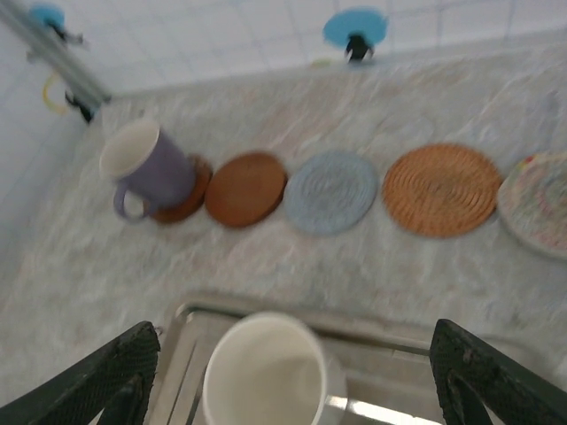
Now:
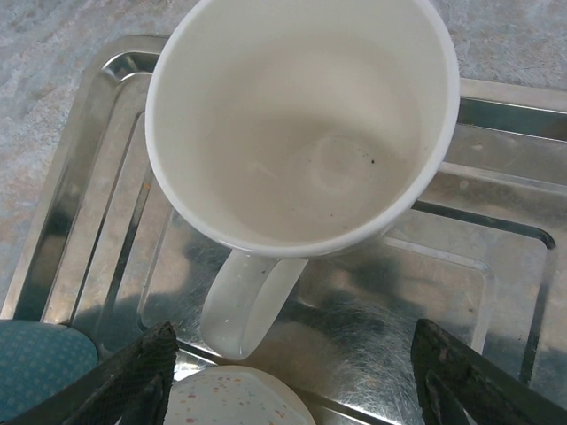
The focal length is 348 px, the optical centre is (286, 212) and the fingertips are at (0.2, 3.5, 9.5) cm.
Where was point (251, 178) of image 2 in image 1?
[260, 407]
